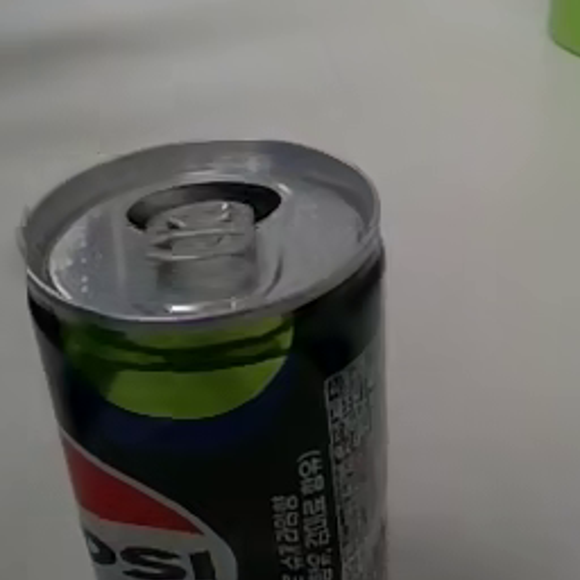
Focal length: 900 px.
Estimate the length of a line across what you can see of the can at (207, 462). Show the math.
True size ≈ 4.7 cm
Edge pixels: (70, 478), (383, 442)
Size in the image = √((383 − 70)² + (478 − 442)²) = 315 px
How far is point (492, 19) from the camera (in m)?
0.52
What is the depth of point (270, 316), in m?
0.11
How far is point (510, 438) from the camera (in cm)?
22.6
